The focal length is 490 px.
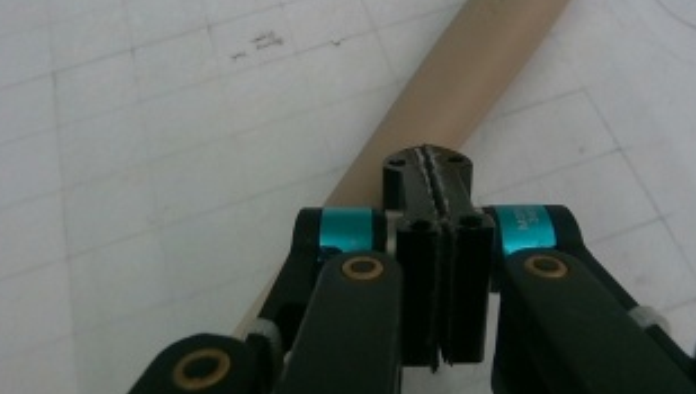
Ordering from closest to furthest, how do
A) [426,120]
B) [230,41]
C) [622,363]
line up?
[622,363] → [426,120] → [230,41]

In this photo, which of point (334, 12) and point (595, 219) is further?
point (334, 12)

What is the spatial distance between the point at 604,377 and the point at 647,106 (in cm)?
10.4

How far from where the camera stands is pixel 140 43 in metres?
0.15

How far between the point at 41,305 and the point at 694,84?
17.8 centimetres

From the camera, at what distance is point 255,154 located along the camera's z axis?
0.13 metres

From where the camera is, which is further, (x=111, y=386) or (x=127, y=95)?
(x=127, y=95)

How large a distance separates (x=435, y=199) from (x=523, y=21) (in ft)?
0.17

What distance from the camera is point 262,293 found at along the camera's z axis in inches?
4.58

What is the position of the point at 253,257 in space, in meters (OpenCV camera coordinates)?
(-0.023, 0.015, 0.122)

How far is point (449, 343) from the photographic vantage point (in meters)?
0.07

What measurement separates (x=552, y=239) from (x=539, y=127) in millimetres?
64

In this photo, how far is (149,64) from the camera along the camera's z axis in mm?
146

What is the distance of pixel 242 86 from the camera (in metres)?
0.14

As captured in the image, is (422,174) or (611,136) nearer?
(422,174)

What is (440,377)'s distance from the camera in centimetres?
10.8

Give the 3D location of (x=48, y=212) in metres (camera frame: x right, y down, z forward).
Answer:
(-0.079, 0.004, 0.132)

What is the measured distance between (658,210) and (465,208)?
0.07m

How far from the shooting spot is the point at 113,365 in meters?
0.12

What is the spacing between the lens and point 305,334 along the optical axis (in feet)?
0.18

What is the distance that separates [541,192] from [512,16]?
0.04m

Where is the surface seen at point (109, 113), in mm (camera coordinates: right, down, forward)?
(-68, -24, 141)

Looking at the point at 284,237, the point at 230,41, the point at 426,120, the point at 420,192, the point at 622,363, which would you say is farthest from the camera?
the point at 230,41
